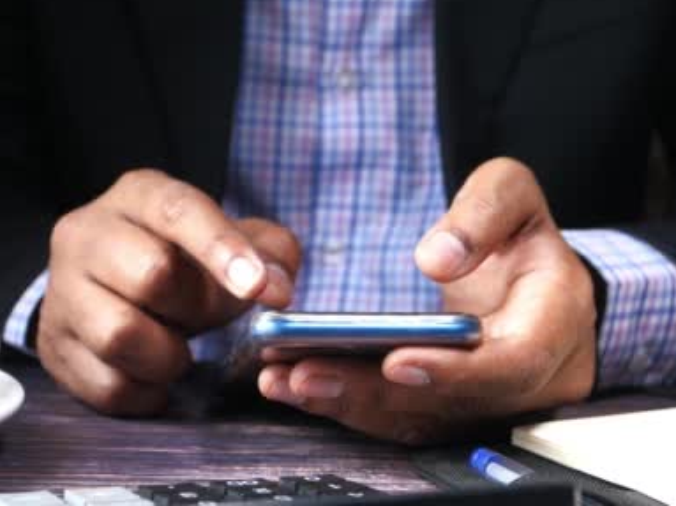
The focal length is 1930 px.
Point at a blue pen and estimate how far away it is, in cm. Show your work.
Pixel: (498, 466)
Opposite edges: (472, 457), (532, 473)
Size in pixels = sqrt((532 - 472)^2 + (473 - 457)^2) = 62 px
Actual size ≈ 2.8 cm
Depth = focal length * actual size / size in pixels = 1930 * 2.8 / 62 = 87.2 cm
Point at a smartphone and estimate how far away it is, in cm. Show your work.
Pixel: (353, 334)
Opposite edges: (244, 337), (480, 328)
Size in pixels = sqrt((480 - 244)^2 + (337 - 328)^2) = 236 px
Actual size ≈ 10.5 cm
Depth = focal length * actual size / size in pixels = 1930 * 10.5 / 236 = 85.9 cm
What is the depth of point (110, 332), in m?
0.990
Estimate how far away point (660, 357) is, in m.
1.177
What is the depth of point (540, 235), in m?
1.019
